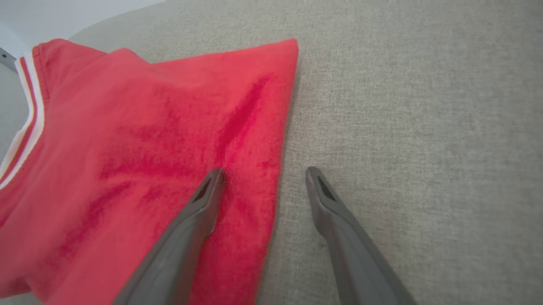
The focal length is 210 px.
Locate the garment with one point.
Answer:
(148, 169)

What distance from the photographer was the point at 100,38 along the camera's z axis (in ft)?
0.934

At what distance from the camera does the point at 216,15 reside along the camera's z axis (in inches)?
7.80

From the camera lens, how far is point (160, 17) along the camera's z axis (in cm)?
24.2

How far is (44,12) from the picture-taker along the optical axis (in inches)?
21.69

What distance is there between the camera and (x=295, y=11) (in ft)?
0.529

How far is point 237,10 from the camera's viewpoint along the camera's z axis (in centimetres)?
18.9

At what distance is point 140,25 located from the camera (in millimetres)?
250
